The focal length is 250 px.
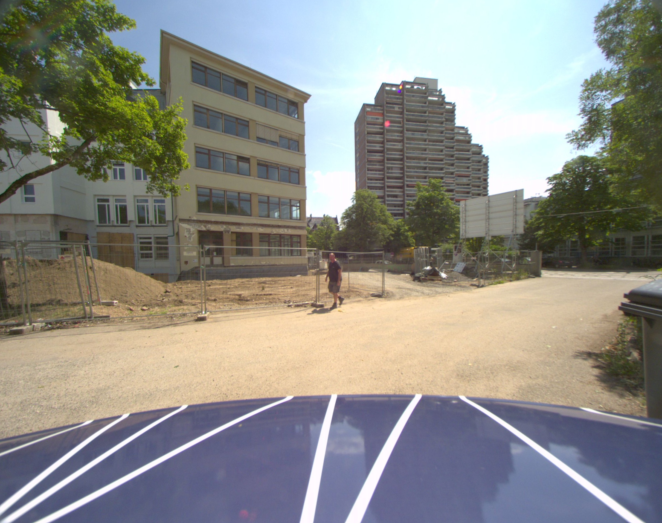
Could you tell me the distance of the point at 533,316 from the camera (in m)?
6.88

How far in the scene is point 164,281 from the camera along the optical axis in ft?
91.4

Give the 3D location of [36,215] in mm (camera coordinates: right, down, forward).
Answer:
(-26679, -4111, 23193)

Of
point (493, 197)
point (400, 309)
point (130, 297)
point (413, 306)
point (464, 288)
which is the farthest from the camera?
point (493, 197)

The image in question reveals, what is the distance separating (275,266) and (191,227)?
29.5ft

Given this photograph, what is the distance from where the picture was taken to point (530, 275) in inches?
702

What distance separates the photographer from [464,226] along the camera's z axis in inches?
914

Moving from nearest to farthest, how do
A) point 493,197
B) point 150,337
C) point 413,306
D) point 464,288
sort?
point 150,337 → point 413,306 → point 464,288 → point 493,197

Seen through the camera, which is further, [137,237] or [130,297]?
[137,237]

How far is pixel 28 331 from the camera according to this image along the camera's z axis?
5.61m

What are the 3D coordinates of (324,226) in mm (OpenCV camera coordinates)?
(-1146, -6820, 50087)

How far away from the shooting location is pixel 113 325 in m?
6.11

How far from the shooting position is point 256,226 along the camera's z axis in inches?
1061

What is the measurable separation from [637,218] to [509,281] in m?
25.3

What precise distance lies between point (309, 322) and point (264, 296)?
227 inches

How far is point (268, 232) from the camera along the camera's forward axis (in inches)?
1084

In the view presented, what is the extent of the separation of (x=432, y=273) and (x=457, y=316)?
10.4 metres

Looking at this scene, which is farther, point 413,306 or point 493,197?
point 493,197

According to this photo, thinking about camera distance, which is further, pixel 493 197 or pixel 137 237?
pixel 137 237

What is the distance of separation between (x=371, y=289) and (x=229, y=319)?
9086mm

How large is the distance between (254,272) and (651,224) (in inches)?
1986

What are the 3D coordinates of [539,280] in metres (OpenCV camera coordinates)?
(13.82, 1.28, 16.21)

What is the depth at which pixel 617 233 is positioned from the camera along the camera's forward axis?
116 feet
